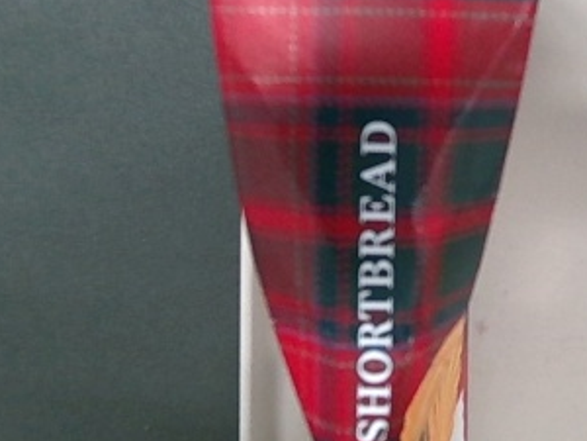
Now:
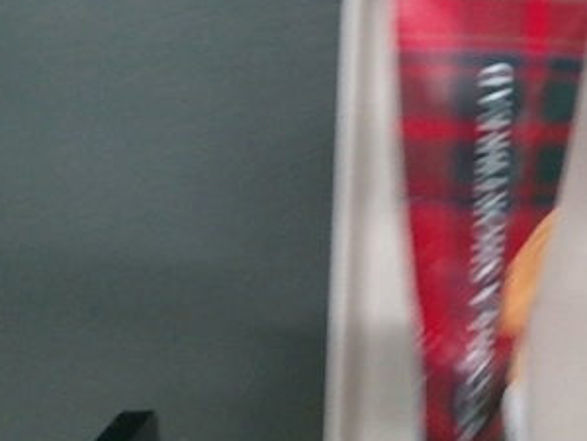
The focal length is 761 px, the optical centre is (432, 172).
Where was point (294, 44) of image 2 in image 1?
[189, 26]
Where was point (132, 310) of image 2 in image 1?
[6, 345]
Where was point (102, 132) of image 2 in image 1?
out of view
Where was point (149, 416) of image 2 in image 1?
on the gripper
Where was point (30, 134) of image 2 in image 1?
out of view
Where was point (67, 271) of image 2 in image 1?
out of view
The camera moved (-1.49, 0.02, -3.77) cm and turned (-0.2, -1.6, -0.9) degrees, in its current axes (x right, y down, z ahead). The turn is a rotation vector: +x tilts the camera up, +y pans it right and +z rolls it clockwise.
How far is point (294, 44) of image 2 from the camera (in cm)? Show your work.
Match in image 1: (189, 26)
Lens distortion: small
With the camera's turn undone = (189, 26) rotated by (0.2, 1.6, 0.9) degrees = (214, 21)
Disparity in x = 214 - 294 = -80 px
Pixels from centre = 214 - 432 = -218 px
Depth = (focal length · move right - pixels from centre · move ahead) / disparity = (761 · (-1.49) - (-218) · (-3.77)) / (-80) = (-1133.89 - 821.86) / (-80) = -1955.75 / (-80) = 24.4 cm
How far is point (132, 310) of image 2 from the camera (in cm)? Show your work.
Match in image 1: (6, 345)
Lens distortion: small
With the camera's turn undone = (6, 345) rotated by (0.2, 1.6, 0.9) degrees = (31, 333)
Disparity in x = 31 - 132 = -101 px
Pixels from centre = 31 - 432 = -401 px
Depth = (focal length · move right - pixels from centre · move ahead) / disparity = (761 · (-1.49) - (-401) · (-3.77)) / (-101) = (-1133.89 - 1511.77) / (-101) = -2645.66 / (-101) = 26.2 cm
